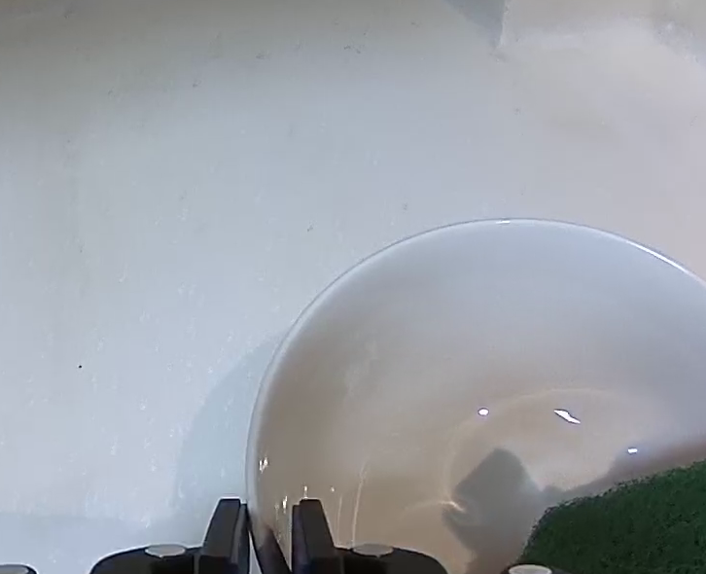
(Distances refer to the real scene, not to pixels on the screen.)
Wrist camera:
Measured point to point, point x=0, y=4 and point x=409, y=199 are 12.0 inches apart.
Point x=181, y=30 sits 16.3 inches from the camera.
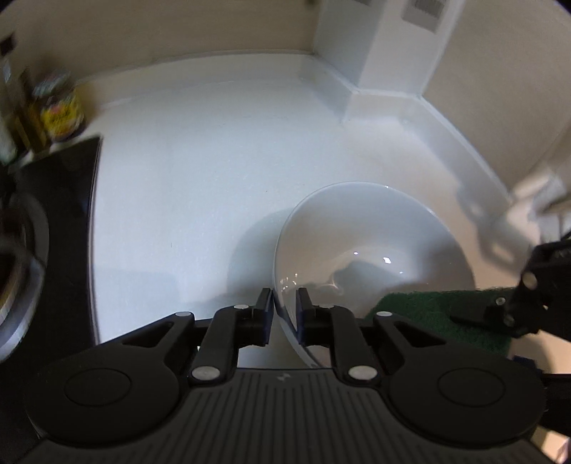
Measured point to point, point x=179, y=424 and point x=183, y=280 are 7.2 inches apart.
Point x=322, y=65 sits 13.2 inches from the camera.
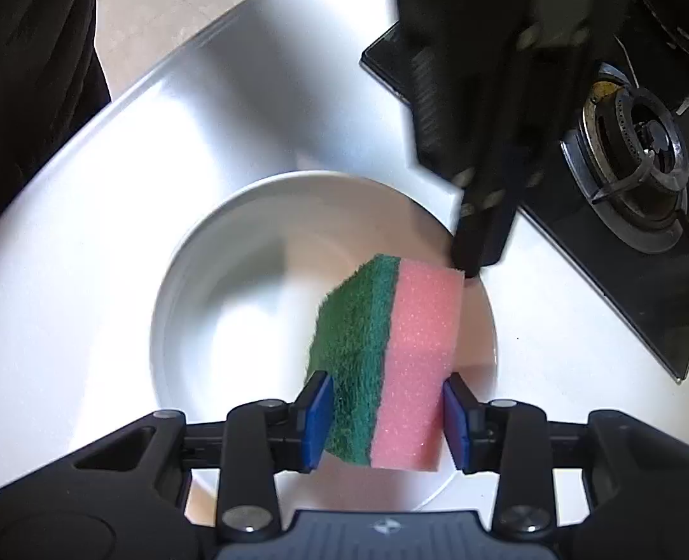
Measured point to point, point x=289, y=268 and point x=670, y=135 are 15.2 inches apart.
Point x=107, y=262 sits 9.3 inches from the camera.
